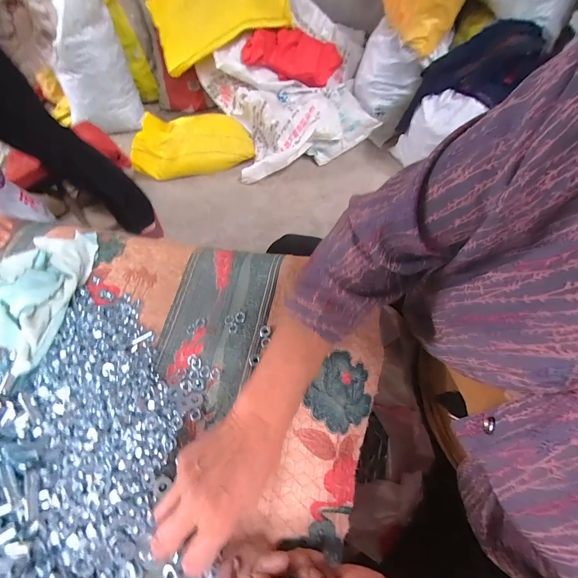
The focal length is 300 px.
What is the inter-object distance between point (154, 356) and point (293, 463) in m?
0.212

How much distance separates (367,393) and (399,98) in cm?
143.3

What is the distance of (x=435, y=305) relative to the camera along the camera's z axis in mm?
323

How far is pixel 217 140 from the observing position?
4.377 feet

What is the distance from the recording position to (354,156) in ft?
4.523

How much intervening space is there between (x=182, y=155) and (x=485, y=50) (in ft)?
3.894

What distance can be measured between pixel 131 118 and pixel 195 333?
163.7cm

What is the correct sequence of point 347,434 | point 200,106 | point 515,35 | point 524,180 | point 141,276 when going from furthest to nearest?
point 200,106
point 515,35
point 141,276
point 347,434
point 524,180

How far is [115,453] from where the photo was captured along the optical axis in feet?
0.959

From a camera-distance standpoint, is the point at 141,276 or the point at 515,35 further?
the point at 515,35

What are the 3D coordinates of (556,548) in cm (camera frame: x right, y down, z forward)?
(18.8, 18.4, 20.9)

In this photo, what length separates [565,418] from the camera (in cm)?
18.7

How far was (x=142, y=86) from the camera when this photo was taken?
5.100 feet

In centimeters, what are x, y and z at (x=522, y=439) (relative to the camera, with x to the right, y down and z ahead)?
(16.3, 10.7, 21.1)

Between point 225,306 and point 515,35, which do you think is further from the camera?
point 515,35

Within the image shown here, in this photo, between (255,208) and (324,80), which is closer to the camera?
(255,208)

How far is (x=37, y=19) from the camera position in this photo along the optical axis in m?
0.671

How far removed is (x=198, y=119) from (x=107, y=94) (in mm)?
473

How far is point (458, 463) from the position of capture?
0.320 meters

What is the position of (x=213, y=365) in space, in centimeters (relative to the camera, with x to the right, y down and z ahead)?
(-9.4, 9.4, 35.2)

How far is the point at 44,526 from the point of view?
259 millimetres

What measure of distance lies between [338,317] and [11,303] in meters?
0.397

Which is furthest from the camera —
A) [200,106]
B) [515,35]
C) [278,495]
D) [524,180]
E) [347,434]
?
[200,106]
